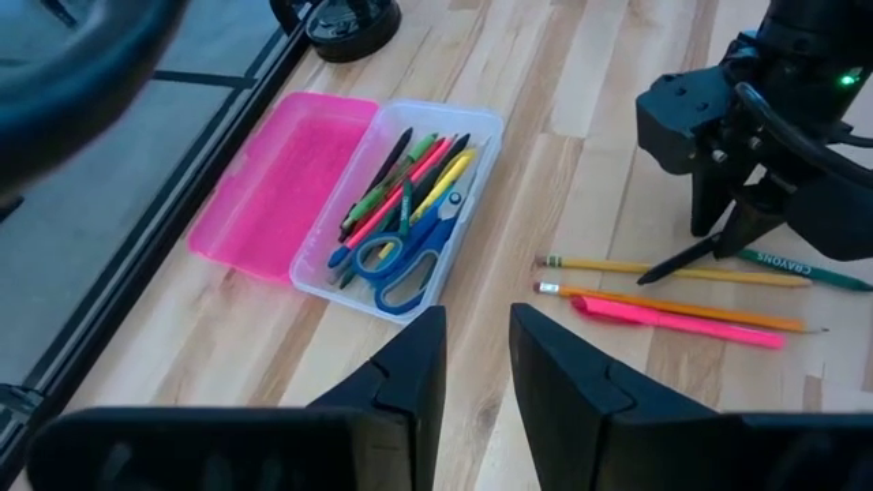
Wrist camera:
If the green marker at [843, 281] were packed so it is in the same image column as the pink lid at [280, 177], would that mean pushing it left?
Answer: yes
Which side of the green marker at [843, 281] would you tap to send it toward the middle of the picture, right or left?
Answer: right
Which way should the wrist shift in the image, left or right, to go from hovering above the blue-handled scissors at [419, 247] to hovering above the pink lid at [280, 177]?
Answer: left
In the camera's view, which direction should the gripper travel to get farther from the black pen at [704, 246], right or left?
Answer: left
If a photographer sorted just the pink lid at [280, 177] and the green marker at [843, 281] into near and far layers, would the green marker at [843, 281] go in the foreground or the background?
Answer: the foreground
